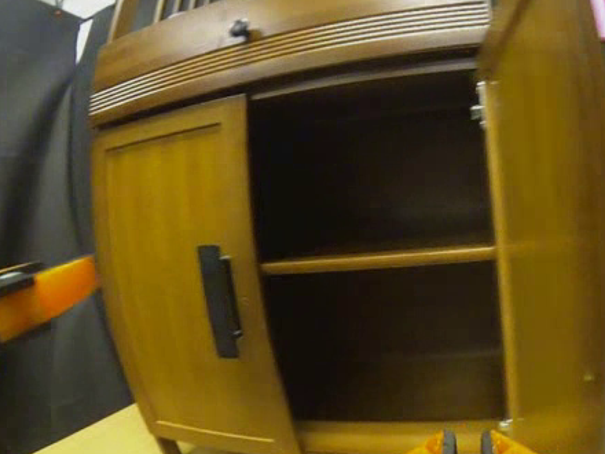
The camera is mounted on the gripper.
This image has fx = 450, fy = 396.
Is the spot at pixel (561, 153) less than 10 cm out from the lens? Answer in JSON.
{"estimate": false}
Which is at less depth: the spot at pixel (458, 26) or the spot at pixel (587, 187)? Answer in JSON.
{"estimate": "spot at pixel (587, 187)"}
What's the depth to the spot at pixel (150, 315)? (in cm) Answer in JSON.
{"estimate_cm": 66}
quick q: the spot at pixel (235, 255) under 20 cm from the cam? Answer in JSON.
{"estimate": false}
Give me the depth of the spot at pixel (358, 62). (in cm) Answer in JSON.
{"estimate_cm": 51}
Checking: how far is the spot at pixel (365, 256) from my camera right now? (in cm) Answer in JSON.
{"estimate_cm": 53}
